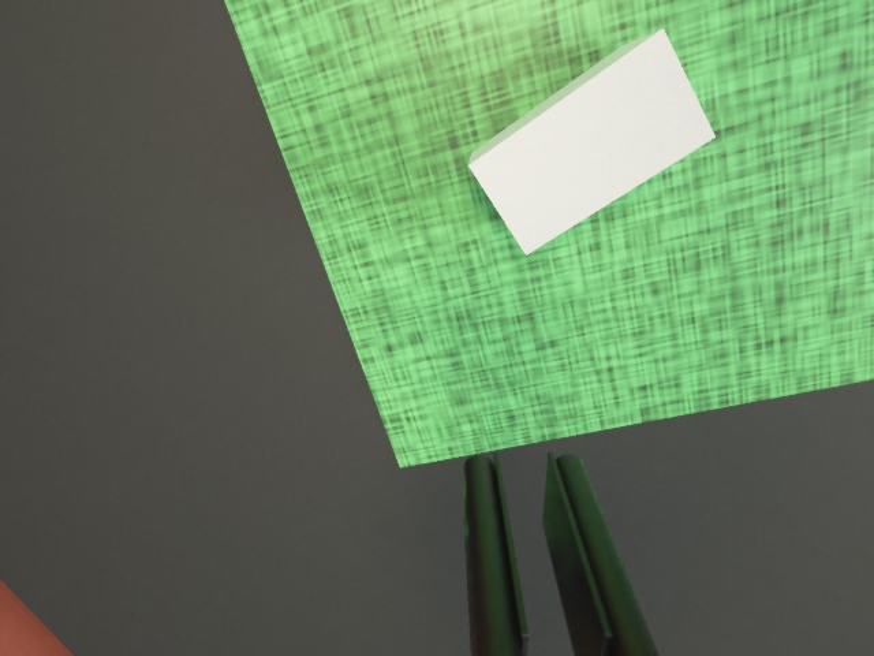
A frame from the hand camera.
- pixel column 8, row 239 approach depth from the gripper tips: 5.8 inches
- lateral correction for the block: 1.1 inches right
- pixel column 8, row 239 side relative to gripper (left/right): left
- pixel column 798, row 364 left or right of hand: right
